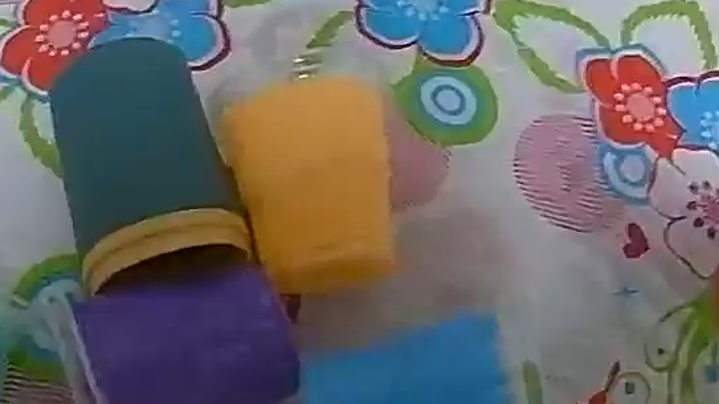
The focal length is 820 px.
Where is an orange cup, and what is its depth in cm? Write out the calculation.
Pixel: (311, 184)
Opposite edges: (292, 79), (341, 291)
Size in the image = √((341 − 292)² + (291 − 79)²) = 218 px
Actual size ≈ 8.5 cm
Distance = focal length × actual size ÷ size in the image = 820 × 8.5 ÷ 218 = 32.0 cm
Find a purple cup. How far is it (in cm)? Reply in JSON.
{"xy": [184, 363], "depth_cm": 26.9}
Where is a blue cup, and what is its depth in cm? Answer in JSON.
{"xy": [413, 403], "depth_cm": 27.2}
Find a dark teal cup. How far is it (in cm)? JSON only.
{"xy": [138, 145], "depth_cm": 31.0}
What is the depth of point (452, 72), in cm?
40.5
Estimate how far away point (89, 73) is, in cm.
32.9
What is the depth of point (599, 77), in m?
0.41
